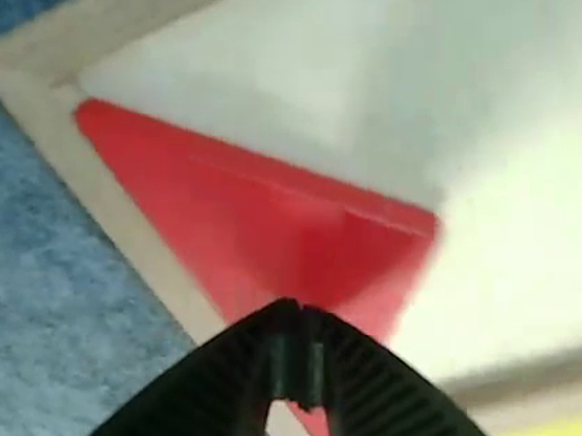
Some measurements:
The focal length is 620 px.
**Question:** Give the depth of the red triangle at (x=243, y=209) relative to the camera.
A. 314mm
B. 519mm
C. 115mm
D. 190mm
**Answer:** C.

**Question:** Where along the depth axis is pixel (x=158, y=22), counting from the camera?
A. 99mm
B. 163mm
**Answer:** A.

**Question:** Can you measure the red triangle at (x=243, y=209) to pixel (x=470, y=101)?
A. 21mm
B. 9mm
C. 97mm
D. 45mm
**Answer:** D.

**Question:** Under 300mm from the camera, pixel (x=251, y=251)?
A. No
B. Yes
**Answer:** B.

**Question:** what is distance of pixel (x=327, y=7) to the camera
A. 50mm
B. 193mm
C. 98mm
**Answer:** C.

